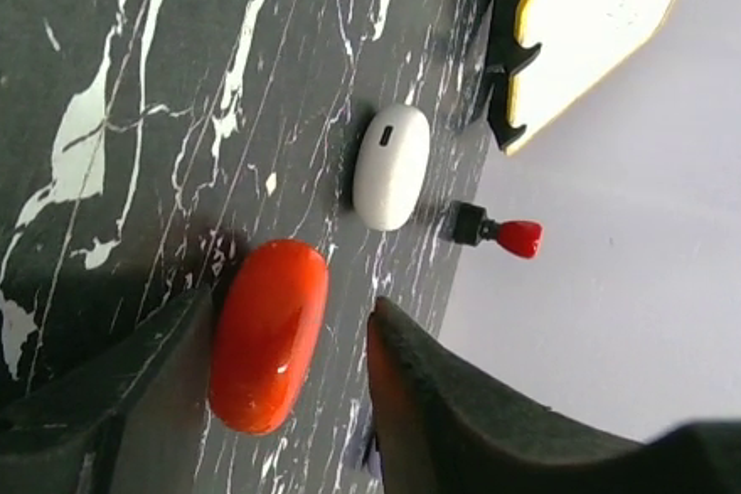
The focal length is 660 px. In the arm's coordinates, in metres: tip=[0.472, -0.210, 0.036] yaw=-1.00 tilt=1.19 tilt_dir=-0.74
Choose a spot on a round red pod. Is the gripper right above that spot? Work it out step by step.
Round red pod: at (268, 326)
Where the gripper would land: (284, 304)
Error right in the picture ≈ -0.006 m
Error up in the picture ≈ -0.001 m
Picture right, in the arm's axes = (cos(yaw), sin(yaw)) = (cos(-1.00), sin(-1.00)) = (0.540, -0.841)
Picture up, in the arm's axes = (-sin(yaw), cos(yaw)) = (0.841, 0.540)
Move = error right × picture right + error up × picture up = -0.006 × (0.540, -0.841) + (-0.001) × (0.841, 0.540) = (-0.004, 0.005) m
New position = tip + move = (0.472, -0.210) + (-0.004, 0.005) = (0.468, -0.205) m
Length of the move = √((-0.004)² + 0.005²) = 0.006 m
Lined up (within 0.02 m)? 0.006 < 0.02, so yes
